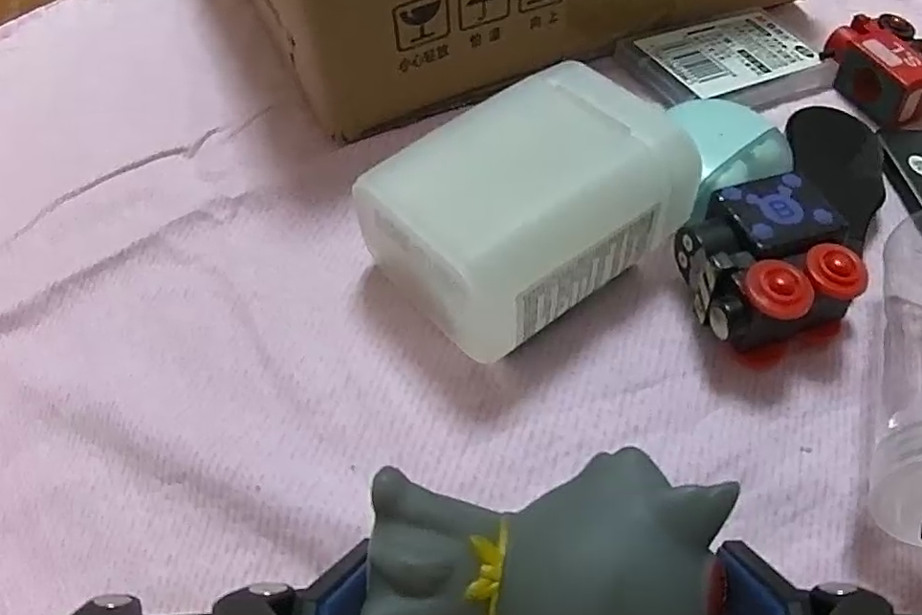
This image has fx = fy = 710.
Question: If the camera panned right, would the pink cloth seen at (115, 278)'s distance from the centre of the view grow?
Answer: Yes.

Question: Cropping away the half of the image with the part of the pink cloth seen at (115, 278), which half would be kept, right or left?
Answer: Right.

